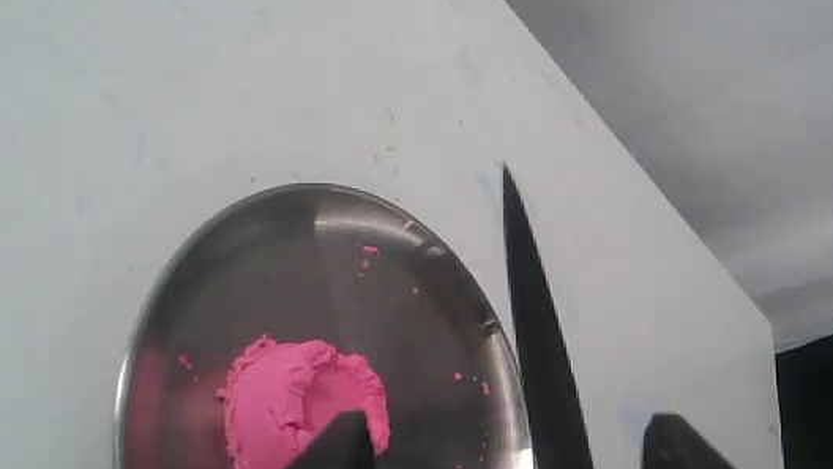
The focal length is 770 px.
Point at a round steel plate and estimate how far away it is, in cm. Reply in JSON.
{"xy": [308, 261], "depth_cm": 39.8}
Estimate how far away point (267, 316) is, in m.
0.368
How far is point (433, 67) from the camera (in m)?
0.552
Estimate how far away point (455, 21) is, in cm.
59.9
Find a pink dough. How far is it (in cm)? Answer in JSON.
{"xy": [287, 390], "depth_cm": 32.3}
